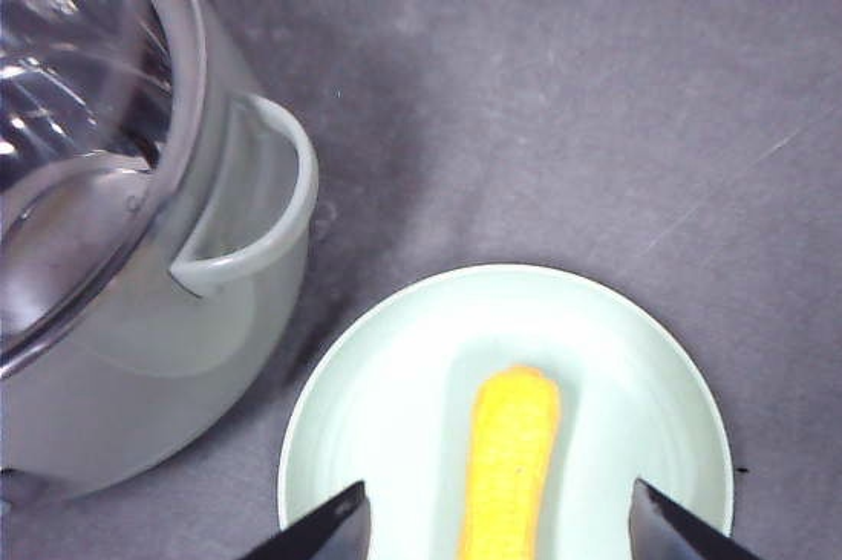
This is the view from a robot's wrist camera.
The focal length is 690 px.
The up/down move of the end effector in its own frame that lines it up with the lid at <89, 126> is 5.9 centimetres up.
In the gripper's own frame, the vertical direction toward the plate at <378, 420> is down.
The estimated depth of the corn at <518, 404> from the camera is 29.4 centimetres.
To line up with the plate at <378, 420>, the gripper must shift left.
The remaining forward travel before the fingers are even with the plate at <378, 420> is 19.2 centimetres.
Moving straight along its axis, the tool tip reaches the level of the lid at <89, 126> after 24.8 centimetres.
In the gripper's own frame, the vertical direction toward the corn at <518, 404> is down.
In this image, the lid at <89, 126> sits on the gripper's left.
